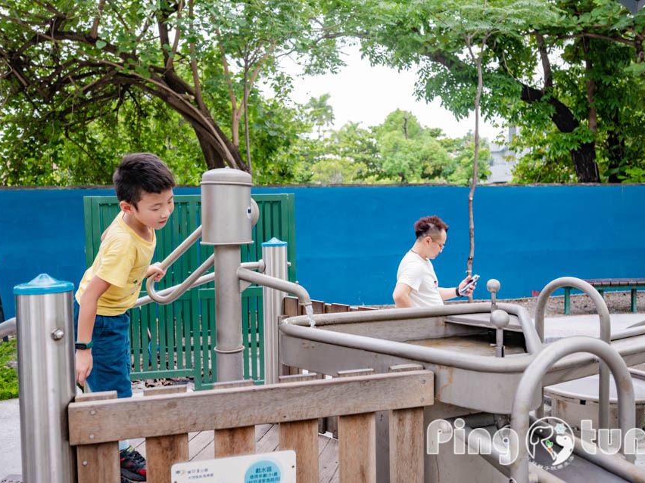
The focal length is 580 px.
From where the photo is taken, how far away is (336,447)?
2.70m

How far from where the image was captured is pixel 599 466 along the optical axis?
182 centimetres

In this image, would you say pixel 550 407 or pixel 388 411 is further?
pixel 550 407

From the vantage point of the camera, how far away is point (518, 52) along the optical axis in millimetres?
12416

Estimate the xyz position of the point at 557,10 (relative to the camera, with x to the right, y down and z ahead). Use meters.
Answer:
(4.53, -4.45, 11.04)

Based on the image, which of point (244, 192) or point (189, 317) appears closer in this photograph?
point (244, 192)

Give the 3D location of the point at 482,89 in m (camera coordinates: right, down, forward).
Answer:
(3.39, -3.22, 12.17)

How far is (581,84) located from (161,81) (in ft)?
30.4

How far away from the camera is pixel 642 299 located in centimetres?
1051

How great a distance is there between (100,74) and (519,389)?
1064 cm

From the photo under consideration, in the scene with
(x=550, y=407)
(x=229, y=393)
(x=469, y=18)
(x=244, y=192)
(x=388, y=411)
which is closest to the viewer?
(x=229, y=393)

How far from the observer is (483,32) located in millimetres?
11190

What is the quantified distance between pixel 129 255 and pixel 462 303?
1.51m

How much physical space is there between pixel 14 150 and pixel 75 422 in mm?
10674

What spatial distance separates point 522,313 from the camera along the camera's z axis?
2.17m

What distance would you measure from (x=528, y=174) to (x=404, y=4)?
646cm

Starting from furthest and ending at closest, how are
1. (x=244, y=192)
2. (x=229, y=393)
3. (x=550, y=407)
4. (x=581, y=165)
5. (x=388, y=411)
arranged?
(x=581, y=165)
(x=550, y=407)
(x=244, y=192)
(x=388, y=411)
(x=229, y=393)

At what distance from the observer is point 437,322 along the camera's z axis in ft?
8.61

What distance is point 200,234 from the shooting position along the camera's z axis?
102 inches

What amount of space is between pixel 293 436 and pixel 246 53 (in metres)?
8.76

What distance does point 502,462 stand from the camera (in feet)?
4.95

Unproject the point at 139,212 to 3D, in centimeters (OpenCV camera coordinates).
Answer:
(-78, -12, 249)

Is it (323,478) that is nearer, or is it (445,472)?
(445,472)
